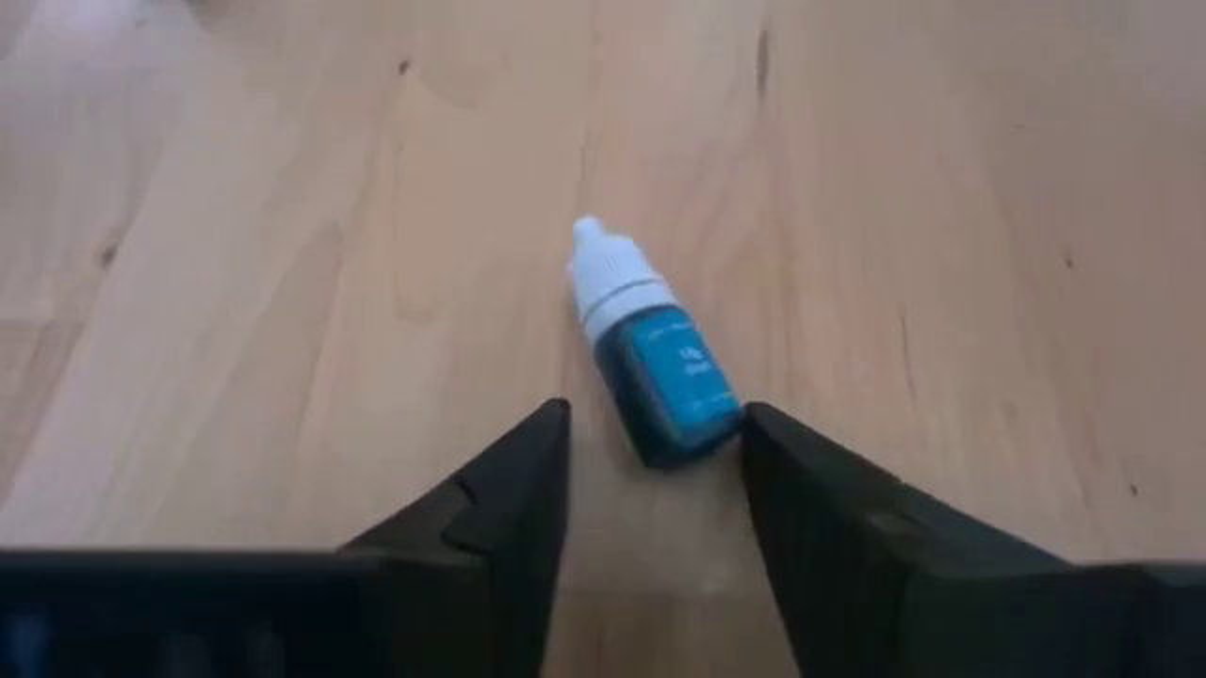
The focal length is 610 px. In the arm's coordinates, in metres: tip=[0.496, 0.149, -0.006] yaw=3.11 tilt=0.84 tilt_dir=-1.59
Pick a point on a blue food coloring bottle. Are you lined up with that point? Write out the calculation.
Blue food coloring bottle: at (649, 368)
Spot straight below the gripper: (660, 444)
Gap right in the image ~ -0.003 m
Gap up in the image ~ 0.005 m
Image right, in the arm's axes = (cos(yaw), sin(yaw)) = (cos(3.11), sin(3.11)) = (-1.000, 0.032)
Image up, in the arm's axes = (-sin(yaw), cos(yaw)) = (-0.032, -1.000)
Move = gap right * image right + gap up * image up = -0.003 * (-1.000, 0.032) + 0.005 * (-0.032, -1.000) = (0.003, -0.005) m
Target = tip + move = (0.496, 0.149) + (0.003, -0.005) = (0.499, 0.144) m
Distance to move = sqrt(0.003**2 + (-0.005)**2) = 0.006 m
Lined up (within 0.02 m)? 0.006 < 0.02, so yes
